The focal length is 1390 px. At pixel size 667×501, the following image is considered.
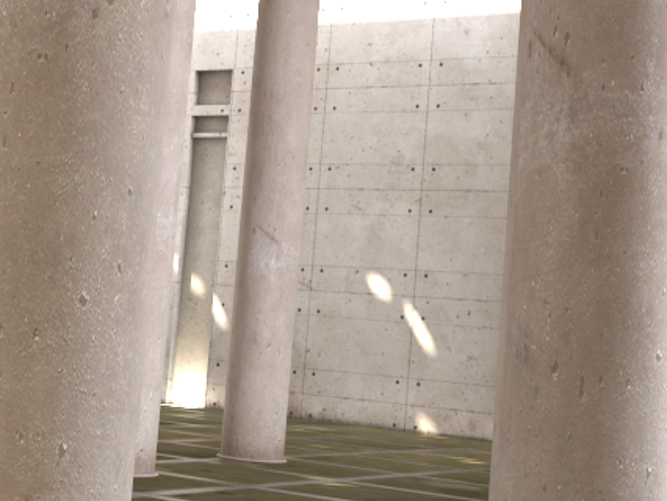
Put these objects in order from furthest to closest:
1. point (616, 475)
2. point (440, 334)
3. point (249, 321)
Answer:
point (440, 334) > point (249, 321) > point (616, 475)

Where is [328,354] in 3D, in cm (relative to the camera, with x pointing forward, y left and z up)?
(2836, 13, -211)

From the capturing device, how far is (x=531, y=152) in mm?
6240

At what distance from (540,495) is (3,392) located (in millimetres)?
2583

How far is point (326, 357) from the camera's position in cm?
2837

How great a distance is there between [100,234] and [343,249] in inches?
941

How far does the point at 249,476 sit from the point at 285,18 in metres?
5.95

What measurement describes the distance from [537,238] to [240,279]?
11.5 metres

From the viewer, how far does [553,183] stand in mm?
6131

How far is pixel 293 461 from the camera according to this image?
700 inches

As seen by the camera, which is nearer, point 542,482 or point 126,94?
point 126,94

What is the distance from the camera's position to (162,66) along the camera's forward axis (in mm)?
4769

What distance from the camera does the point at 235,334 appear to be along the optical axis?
17.5 meters

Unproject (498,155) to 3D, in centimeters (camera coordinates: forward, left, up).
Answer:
(2705, -316, 183)

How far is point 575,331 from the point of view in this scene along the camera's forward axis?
237 inches

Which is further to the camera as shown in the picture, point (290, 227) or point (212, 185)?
point (212, 185)

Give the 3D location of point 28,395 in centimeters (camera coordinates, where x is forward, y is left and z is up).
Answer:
(440, 97, -46)

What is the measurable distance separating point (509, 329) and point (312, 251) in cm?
2254

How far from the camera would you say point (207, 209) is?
30.3 meters

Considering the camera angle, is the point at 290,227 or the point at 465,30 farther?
the point at 465,30

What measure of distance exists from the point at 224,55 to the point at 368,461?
13677 millimetres

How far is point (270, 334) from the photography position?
1731cm

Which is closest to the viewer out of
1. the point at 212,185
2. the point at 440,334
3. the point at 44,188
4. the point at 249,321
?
the point at 44,188
